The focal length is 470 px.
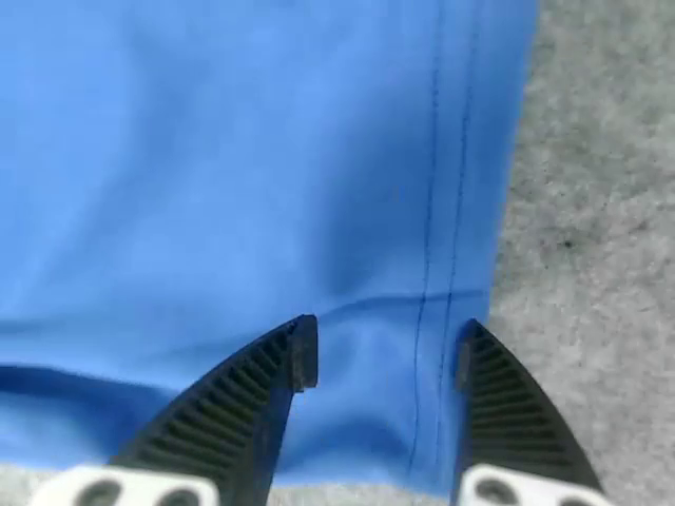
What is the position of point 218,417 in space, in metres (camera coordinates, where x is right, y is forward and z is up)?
(-0.024, 0.089, -0.031)

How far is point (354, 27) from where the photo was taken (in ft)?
0.341

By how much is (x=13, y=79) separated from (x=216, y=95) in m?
0.047

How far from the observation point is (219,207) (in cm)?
12.0

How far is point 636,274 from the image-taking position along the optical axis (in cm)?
13.1

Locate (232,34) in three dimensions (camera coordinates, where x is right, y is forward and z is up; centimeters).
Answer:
(-2.5, 10.5, 4.8)

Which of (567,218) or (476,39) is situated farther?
(567,218)

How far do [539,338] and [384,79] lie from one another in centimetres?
8.7

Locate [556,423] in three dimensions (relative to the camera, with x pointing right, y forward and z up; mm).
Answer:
(38, 86, -31)

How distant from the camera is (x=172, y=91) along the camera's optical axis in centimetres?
11.0

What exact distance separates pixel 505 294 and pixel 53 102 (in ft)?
0.410

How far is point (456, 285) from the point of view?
4.96 inches

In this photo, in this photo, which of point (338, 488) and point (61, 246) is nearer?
point (61, 246)

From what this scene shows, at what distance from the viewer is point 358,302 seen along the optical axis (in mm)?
130

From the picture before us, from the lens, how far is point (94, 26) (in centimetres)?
10.5

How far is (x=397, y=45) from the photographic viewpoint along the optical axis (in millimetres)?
105

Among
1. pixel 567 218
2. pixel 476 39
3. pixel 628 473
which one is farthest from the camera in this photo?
pixel 628 473

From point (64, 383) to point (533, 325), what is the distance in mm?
134

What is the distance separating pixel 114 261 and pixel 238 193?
3.9 cm

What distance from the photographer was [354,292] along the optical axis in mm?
128

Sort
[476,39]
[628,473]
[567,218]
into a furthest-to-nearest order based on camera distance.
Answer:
1. [628,473]
2. [567,218]
3. [476,39]

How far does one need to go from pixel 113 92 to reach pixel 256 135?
0.034 meters
